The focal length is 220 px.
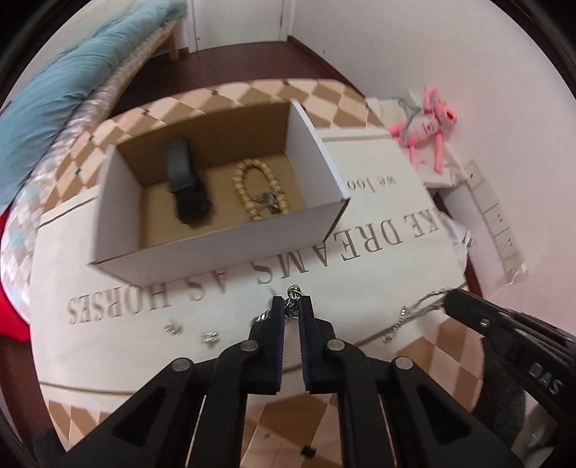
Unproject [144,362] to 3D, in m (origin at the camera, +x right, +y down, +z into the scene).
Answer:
(-0.125, 0.102, 0.140)

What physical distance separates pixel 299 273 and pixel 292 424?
13.2cm

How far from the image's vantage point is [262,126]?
19.3cm

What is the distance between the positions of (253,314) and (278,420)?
0.310 ft

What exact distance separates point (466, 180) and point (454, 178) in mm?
50

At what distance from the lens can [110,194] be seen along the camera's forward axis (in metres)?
0.134

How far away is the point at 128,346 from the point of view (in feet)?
0.470

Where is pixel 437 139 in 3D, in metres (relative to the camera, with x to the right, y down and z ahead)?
(0.516, -0.362, 0.574)

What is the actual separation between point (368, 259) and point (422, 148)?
713 mm

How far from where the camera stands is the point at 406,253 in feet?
0.668

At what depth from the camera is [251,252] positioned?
16.5 cm

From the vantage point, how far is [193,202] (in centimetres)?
17.2

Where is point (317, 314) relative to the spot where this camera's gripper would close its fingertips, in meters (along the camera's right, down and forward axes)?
(0.024, 0.022, 0.044)

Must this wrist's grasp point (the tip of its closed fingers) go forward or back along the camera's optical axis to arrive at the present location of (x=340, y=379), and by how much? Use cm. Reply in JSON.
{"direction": "back", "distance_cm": 6.5}

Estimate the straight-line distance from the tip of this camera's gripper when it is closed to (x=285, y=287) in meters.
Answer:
0.050

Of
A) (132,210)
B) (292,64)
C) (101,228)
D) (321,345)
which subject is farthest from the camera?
(292,64)

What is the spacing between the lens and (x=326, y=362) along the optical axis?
74mm

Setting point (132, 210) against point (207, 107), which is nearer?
point (132, 210)

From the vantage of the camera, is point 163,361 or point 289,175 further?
point 289,175

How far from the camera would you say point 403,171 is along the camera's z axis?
249 mm

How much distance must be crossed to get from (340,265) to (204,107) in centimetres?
29.0

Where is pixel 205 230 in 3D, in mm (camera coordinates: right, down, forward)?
(-77, -13, 191)

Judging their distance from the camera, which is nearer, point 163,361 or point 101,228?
point 101,228

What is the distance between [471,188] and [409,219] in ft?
2.077

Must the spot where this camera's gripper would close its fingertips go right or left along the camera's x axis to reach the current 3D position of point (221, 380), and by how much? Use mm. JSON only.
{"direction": "left", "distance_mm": 21}

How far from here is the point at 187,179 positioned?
15.7 cm

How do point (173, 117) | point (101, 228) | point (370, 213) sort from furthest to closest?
point (173, 117) → point (370, 213) → point (101, 228)
